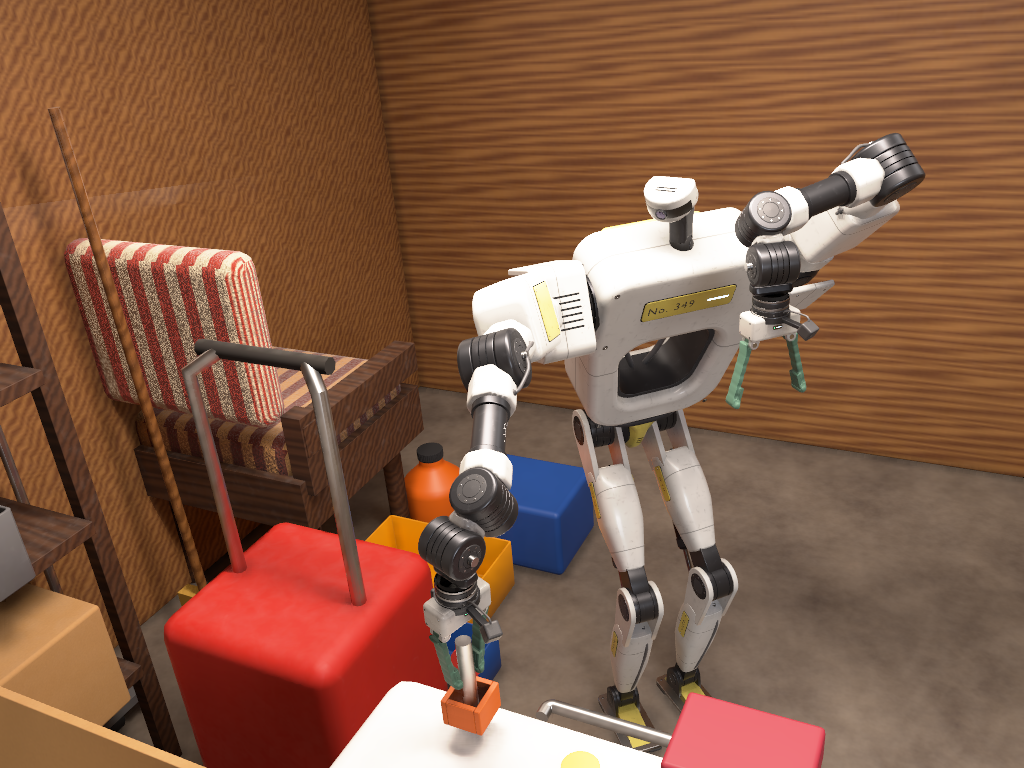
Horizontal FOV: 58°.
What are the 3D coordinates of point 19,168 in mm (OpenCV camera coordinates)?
(-1336, -584, 2510)

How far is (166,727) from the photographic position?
8.344ft

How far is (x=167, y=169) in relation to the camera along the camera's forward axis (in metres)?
2.973

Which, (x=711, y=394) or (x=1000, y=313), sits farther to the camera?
(x=711, y=394)

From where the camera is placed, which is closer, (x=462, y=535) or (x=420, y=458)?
(x=462, y=535)

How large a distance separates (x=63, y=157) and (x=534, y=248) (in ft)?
6.679

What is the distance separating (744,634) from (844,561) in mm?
524

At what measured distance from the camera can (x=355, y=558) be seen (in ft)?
6.907

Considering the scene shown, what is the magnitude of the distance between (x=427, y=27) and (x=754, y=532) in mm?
2358

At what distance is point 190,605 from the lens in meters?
2.209

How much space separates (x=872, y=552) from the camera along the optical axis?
10.421ft

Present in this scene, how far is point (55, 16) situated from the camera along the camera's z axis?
254.8 cm

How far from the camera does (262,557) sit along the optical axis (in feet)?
7.741

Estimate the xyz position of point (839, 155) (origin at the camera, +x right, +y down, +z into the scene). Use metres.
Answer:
(1.161, -0.810, 3.280)

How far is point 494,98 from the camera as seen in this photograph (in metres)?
3.756

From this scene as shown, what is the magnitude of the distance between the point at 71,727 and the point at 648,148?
2.806m

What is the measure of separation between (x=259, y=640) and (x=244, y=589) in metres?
0.203

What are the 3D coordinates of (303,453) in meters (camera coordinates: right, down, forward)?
(-0.605, 0.202, 2.687)

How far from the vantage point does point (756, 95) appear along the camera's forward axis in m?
3.313

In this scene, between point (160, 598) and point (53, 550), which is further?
point (160, 598)

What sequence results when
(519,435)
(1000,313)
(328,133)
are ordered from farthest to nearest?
(519,435) > (328,133) > (1000,313)

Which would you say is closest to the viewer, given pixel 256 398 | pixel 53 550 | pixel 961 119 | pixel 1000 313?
pixel 53 550

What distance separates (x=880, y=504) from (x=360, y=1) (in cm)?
283.6
